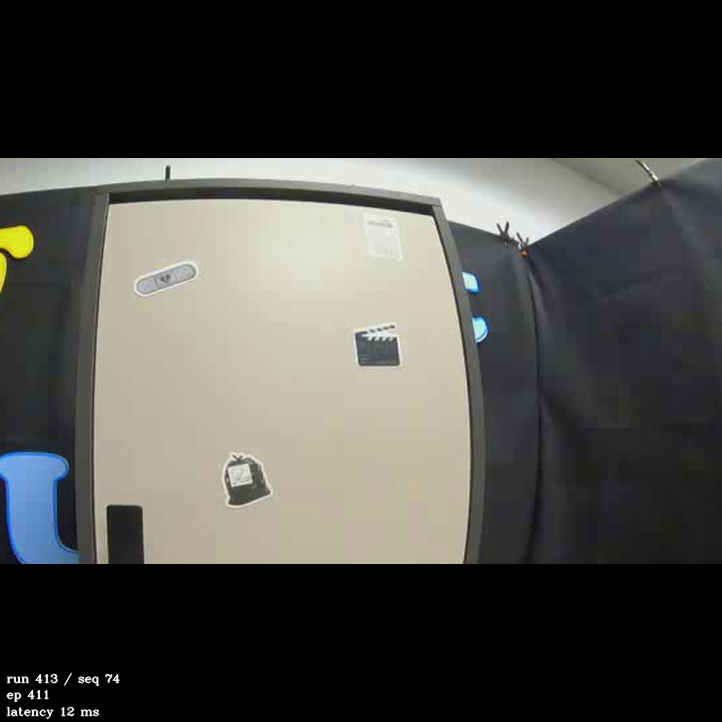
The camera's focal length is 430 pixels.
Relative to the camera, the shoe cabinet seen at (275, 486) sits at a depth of 34.6 centimeters.
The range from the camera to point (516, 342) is 115.9 centimeters.
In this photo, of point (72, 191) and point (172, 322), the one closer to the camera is point (172, 322).
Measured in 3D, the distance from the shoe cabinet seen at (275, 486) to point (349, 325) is 18.0 centimeters.
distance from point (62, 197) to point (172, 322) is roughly 82.8 centimeters
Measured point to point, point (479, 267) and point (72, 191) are 108.5 centimeters apart.
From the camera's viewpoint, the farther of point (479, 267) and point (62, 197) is point (479, 267).
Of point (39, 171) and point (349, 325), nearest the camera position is point (349, 325).
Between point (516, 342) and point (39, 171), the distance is 140.3 centimeters.
